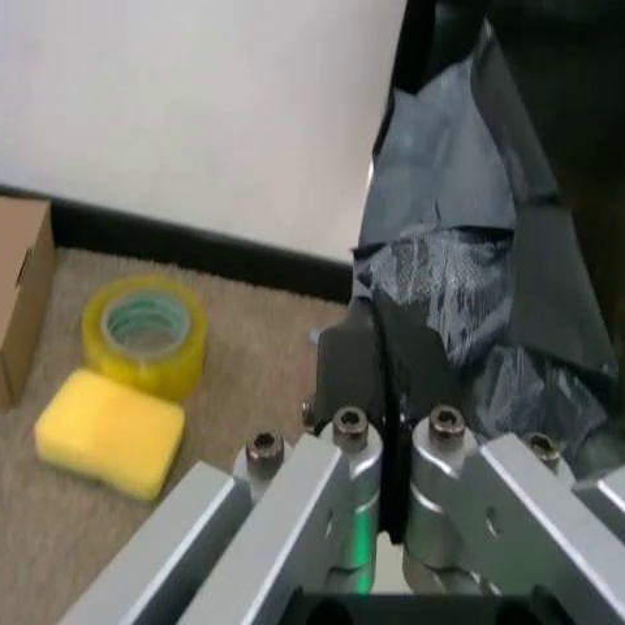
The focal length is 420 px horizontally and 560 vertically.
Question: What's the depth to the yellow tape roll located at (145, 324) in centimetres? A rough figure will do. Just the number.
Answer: 48

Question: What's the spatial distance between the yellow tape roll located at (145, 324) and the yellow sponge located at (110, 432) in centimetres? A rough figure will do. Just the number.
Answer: 13

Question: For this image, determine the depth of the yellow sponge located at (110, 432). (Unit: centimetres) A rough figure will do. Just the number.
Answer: 37

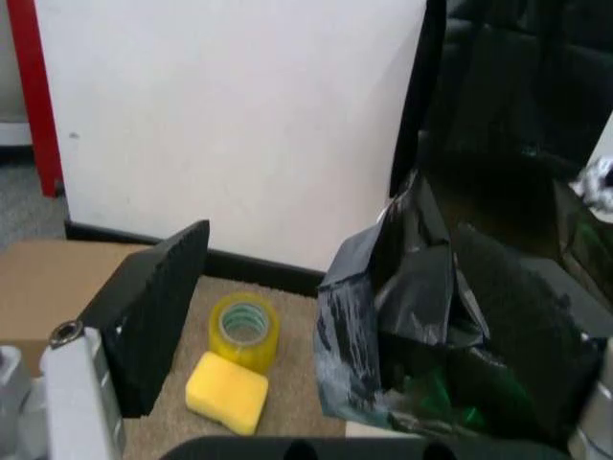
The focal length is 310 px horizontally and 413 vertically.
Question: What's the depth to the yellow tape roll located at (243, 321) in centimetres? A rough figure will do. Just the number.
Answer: 58

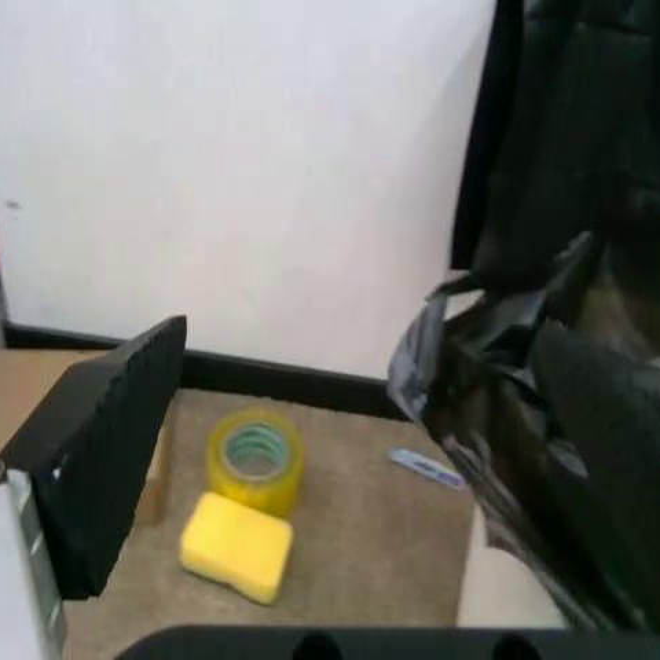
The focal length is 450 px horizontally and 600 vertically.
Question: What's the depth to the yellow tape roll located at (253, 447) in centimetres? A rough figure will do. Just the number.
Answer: 60

